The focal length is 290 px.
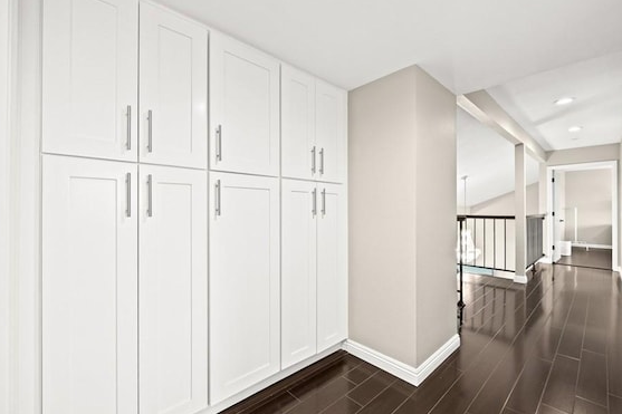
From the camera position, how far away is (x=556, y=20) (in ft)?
4.88

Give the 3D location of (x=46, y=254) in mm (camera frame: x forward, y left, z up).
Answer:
(1208, 1044, -190)

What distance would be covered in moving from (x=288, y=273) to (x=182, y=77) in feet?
4.47

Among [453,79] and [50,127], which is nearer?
[50,127]

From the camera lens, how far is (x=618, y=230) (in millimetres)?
4923

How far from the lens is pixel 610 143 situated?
4.98 meters

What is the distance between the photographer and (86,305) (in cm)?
130

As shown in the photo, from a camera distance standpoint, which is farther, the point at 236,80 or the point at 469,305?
the point at 469,305

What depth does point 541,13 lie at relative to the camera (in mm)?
1442

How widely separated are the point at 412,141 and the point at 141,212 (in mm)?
1726

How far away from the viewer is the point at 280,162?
6.61ft

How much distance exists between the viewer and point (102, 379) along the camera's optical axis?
1.33 metres

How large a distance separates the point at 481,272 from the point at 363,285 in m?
3.57

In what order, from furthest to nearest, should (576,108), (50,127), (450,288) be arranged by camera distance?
(576,108) > (450,288) > (50,127)

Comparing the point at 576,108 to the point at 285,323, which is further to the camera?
the point at 576,108

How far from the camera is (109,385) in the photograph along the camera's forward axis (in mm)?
1350

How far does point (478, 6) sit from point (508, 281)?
4.33m

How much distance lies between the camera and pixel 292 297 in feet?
6.79

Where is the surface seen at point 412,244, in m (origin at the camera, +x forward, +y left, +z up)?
(2.02, -0.73, -0.27)

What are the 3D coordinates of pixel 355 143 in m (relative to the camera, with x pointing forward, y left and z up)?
(2.44, -0.39, 0.54)

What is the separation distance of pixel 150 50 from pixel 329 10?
927 millimetres

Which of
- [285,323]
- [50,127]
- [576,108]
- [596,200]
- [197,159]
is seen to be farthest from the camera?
[596,200]

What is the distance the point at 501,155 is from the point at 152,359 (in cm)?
616
